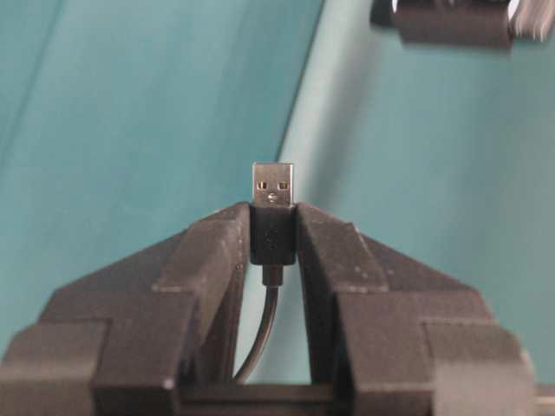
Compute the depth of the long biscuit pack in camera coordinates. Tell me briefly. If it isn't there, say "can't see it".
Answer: can't see it
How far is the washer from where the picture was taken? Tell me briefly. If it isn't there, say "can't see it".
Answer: can't see it
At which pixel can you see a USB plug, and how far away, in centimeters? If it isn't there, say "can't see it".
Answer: (271, 227), 15.8 centimeters
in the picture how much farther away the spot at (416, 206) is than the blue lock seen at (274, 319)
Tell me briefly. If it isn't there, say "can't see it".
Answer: can't see it
